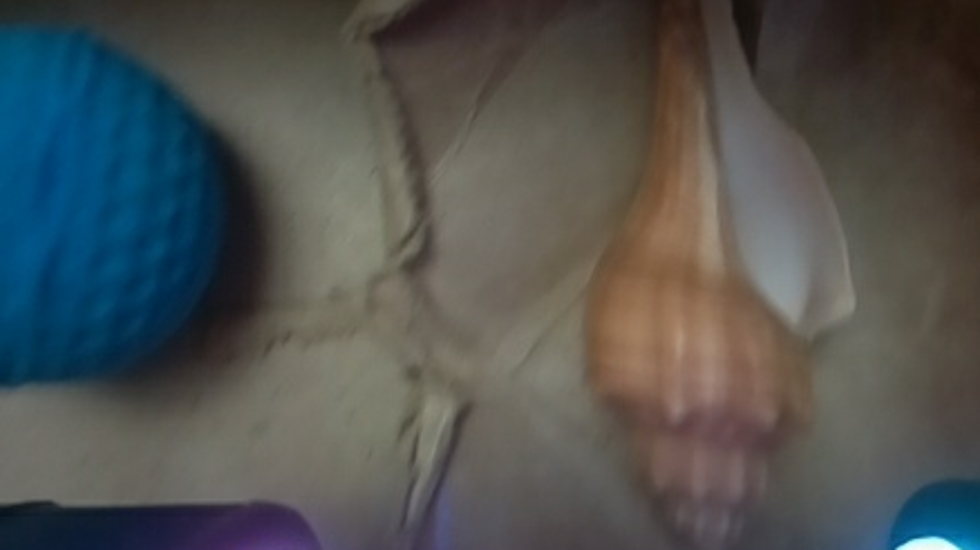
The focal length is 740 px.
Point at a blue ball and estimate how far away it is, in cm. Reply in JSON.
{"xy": [52, 202], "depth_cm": 7.0}
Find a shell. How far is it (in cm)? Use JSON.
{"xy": [694, 354], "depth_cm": 8.7}
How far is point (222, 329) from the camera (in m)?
0.103
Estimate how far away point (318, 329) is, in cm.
10.5
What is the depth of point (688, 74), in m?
0.101
